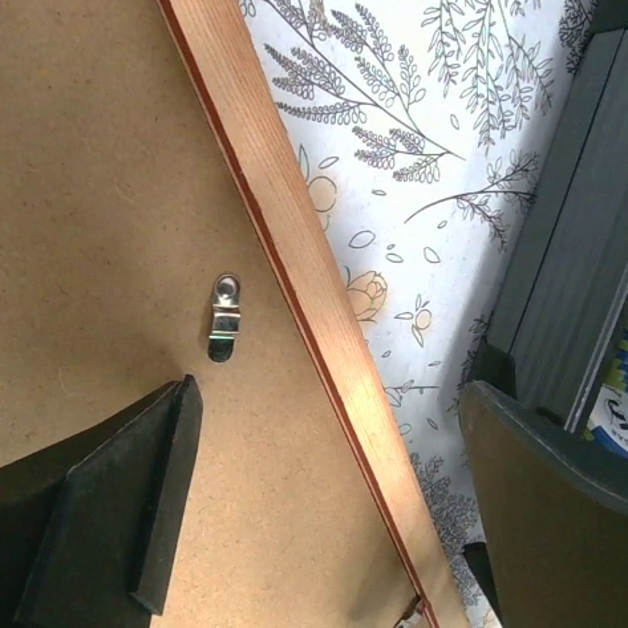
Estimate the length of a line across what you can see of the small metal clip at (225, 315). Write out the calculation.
Physical size: about 2.5 cm
Opposite edges: (221, 362), (229, 273)
Apparent size = sqrt((229 - 221)^2 + (362 - 273)^2) = 89 px
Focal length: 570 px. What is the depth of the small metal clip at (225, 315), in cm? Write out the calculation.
Depth = focal length * physical size / apparent size = 570 * 2.5 / 89 = 16.0 cm
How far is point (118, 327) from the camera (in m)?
0.140
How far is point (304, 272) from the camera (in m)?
0.151
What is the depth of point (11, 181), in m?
0.118
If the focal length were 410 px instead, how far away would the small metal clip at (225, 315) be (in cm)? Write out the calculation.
Depth = focal length * physical size / apparent size = 410 * 2.5 / 89 = 11.5 cm
